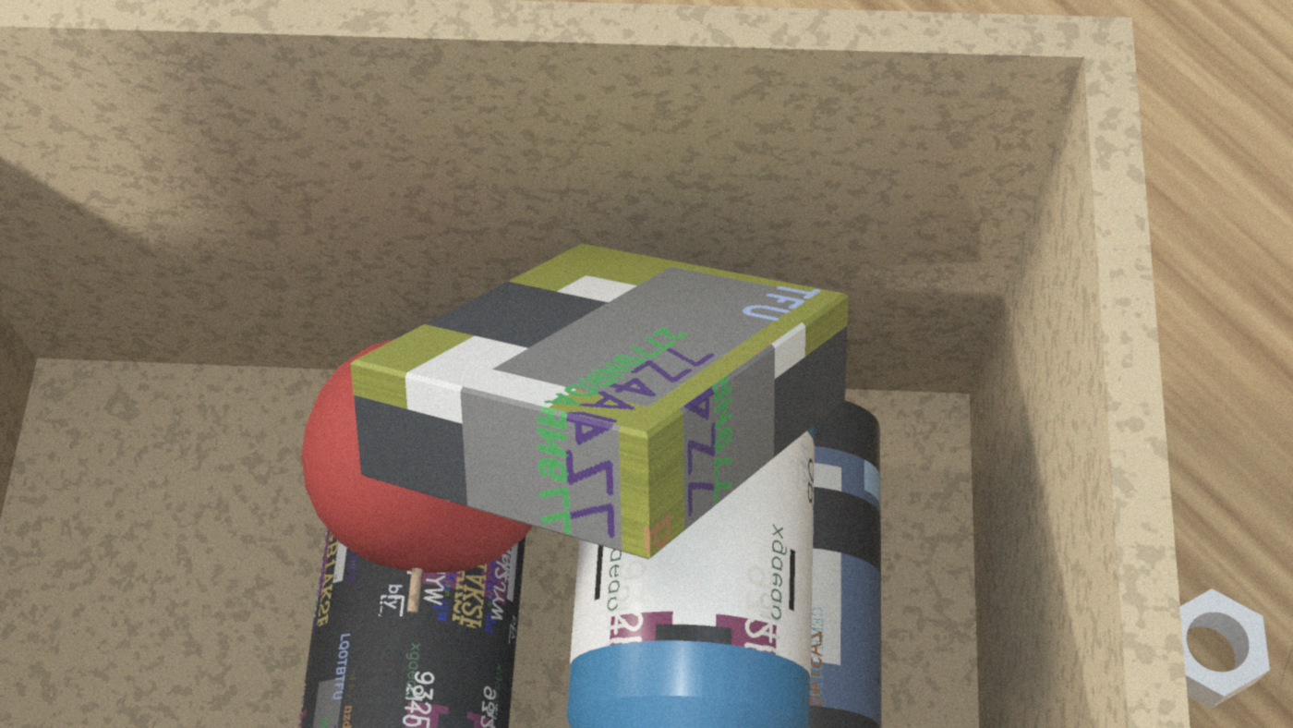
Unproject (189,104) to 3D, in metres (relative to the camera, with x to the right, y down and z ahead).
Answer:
(-0.103, -0.059, 0.391)

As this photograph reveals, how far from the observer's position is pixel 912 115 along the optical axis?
380 millimetres

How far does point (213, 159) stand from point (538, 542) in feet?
0.481

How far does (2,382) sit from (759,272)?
8.73 inches

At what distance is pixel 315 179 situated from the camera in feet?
1.371

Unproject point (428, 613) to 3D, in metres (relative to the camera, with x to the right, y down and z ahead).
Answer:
(-0.054, 0.062, 0.429)

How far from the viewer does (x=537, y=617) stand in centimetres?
48.2

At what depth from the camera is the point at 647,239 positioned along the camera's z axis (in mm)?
436

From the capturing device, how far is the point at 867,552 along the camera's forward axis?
0.448 meters

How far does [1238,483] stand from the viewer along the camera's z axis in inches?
19.54

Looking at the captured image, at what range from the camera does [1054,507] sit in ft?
1.217

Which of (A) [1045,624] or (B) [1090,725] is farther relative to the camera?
(A) [1045,624]

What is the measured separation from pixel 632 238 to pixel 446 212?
47mm

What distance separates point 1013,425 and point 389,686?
16.6 centimetres

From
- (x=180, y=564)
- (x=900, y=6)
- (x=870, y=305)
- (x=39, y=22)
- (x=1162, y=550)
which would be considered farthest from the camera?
(x=900, y=6)

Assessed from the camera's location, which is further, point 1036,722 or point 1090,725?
point 1036,722

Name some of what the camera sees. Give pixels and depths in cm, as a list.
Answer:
- box [602, 394]: 33.0 cm

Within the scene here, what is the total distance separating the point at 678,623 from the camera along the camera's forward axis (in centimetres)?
38.1
